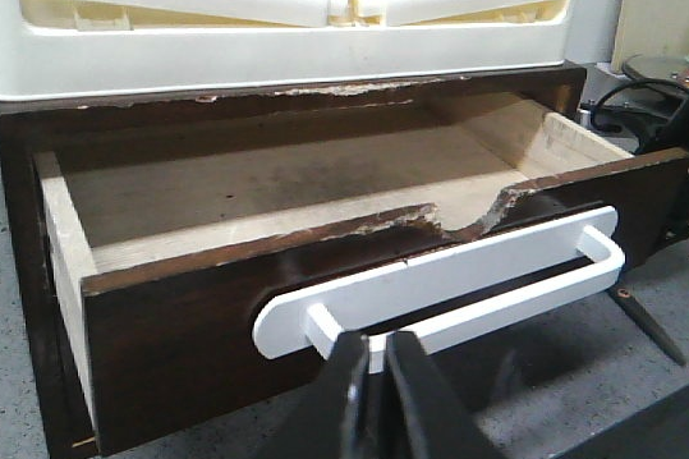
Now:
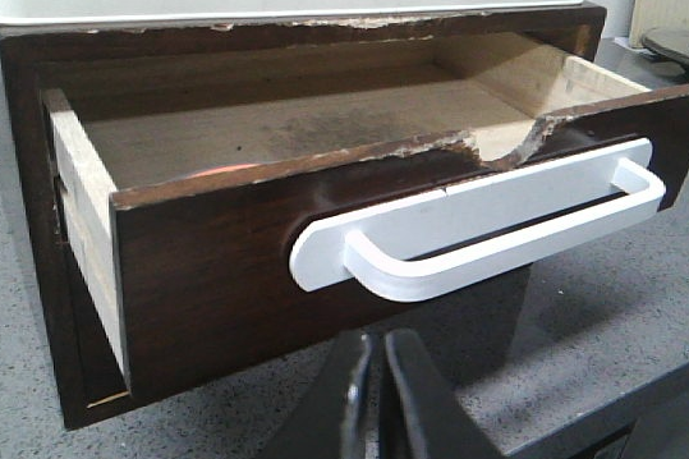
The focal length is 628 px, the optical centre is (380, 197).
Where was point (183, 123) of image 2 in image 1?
[171, 175]
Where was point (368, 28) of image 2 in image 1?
[349, 95]
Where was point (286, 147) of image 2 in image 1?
[272, 198]
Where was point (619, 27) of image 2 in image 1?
[602, 54]
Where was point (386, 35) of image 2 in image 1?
[367, 100]
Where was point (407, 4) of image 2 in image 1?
[387, 71]
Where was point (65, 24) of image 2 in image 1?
[59, 102]
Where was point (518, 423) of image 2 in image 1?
out of view
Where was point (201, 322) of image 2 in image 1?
[183, 392]
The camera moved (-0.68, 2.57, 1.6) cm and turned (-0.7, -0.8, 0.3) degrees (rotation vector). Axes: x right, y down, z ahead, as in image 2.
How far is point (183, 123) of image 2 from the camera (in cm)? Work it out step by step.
Match in image 1: (171, 175)
Lens distortion: small
Without the rotation = (171, 175) rotated by (0.7, 0.8, -0.3) degrees = (180, 168)
Shift in y = 168 - 123 = 45 px
Pixels from centre = 168 - 197 = -29 px
Depth = (focal length * move down - pixels from centre * move ahead) / shift = (628 * 2.57 - (-29) * 1.6) / 45 = (1613.96 - (-46.4)) / 45 = 1660.36 / 45 = 36.9 cm
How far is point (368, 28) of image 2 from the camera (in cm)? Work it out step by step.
Match in image 1: (349, 95)
Lens distortion: small
Without the rotation = (349, 95) rotated by (0.7, 0.8, -0.3) degrees = (357, 87)
Shift in y = 87 - 28 = 59 px
Pixels from centre = 87 - 197 = -110 px
Depth = (focal length * move down - pixels from centre * move ahead) / shift = (628 * 2.57 - (-110) * 1.6) / 59 = (1613.96 - (-176)) / 59 = 1789.96 / 59 = 30.3 cm
